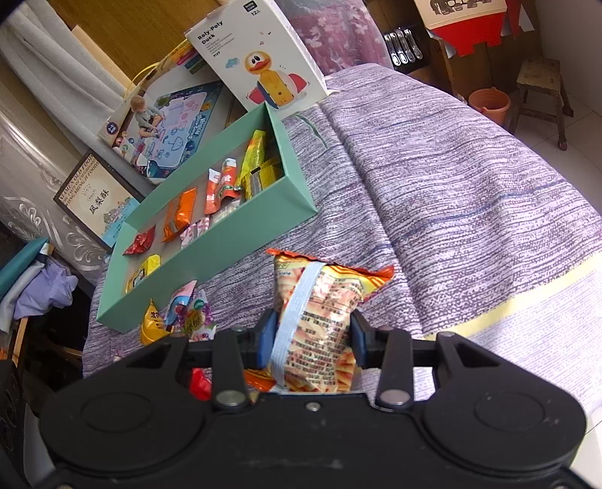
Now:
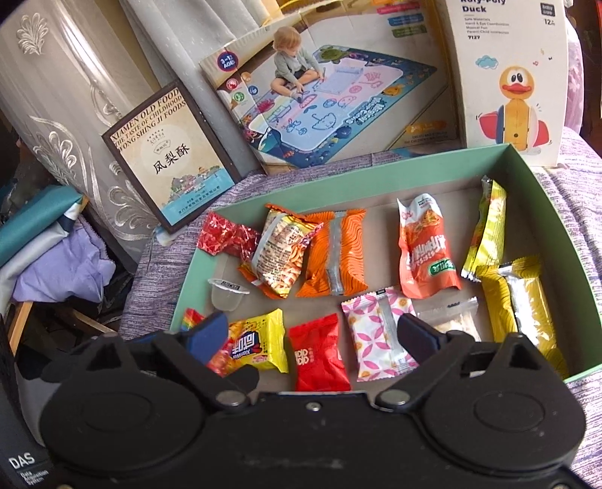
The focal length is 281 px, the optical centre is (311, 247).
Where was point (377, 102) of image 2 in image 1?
[200, 118]
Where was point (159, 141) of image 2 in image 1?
[89, 192]
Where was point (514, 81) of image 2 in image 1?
[255, 62]
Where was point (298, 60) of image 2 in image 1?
[147, 113]
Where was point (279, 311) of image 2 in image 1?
[157, 255]
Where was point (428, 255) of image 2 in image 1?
[219, 189]
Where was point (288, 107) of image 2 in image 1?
[153, 143]
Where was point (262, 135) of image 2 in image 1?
[146, 167]
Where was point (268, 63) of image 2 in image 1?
[133, 121]
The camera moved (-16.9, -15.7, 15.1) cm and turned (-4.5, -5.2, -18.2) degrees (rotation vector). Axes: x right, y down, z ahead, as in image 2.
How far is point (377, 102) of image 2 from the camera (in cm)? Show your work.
Match in image 1: (200, 118)
Lens distortion: too large to triangulate
Depth by eye ≈ 33.0 cm
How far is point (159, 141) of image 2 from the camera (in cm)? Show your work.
Match in image 1: (89, 192)
Lens distortion: too large to triangulate
Depth by eye ≈ 38.6 cm
